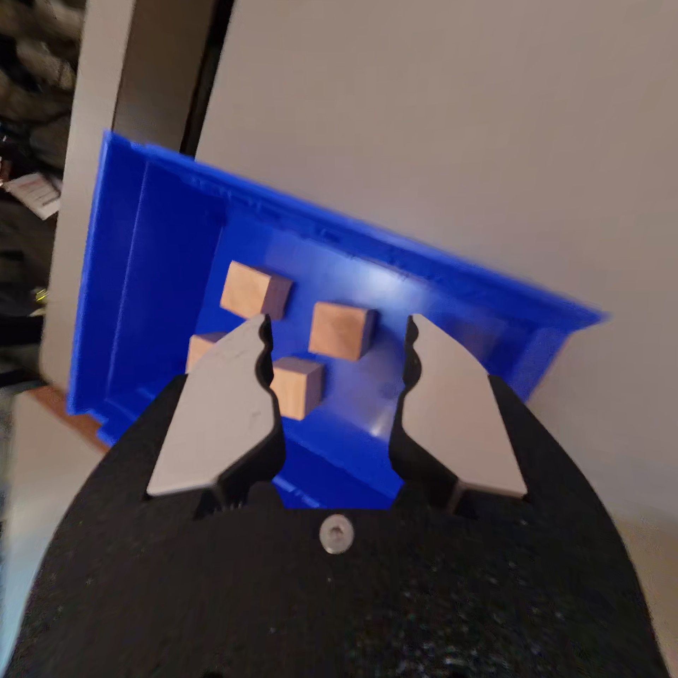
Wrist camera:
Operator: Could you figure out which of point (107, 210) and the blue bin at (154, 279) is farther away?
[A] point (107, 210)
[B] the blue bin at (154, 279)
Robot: [B] the blue bin at (154, 279)
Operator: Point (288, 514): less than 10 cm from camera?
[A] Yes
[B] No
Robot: [A] Yes
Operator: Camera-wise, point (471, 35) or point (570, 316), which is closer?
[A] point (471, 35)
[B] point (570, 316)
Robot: [B] point (570, 316)
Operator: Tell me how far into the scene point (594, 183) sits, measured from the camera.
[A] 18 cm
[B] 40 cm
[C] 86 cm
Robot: [A] 18 cm
